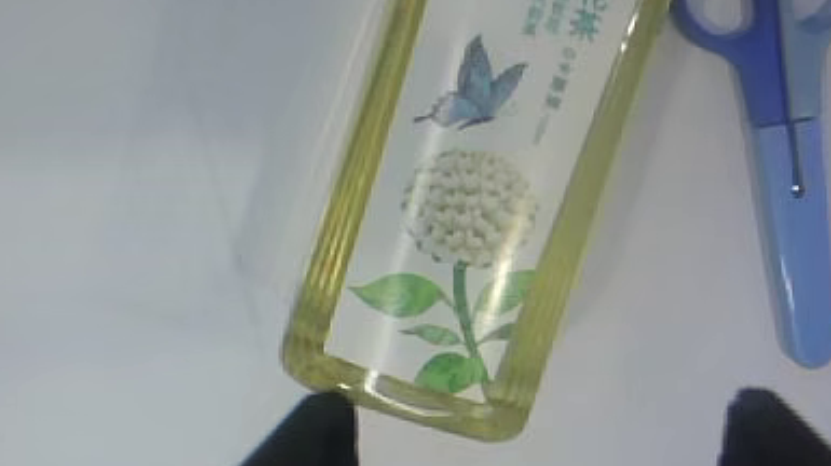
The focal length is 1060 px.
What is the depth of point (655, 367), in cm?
29.4
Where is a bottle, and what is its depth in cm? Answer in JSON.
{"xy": [501, 115], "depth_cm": 22.2}
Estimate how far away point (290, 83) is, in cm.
27.9
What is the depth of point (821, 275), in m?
0.288
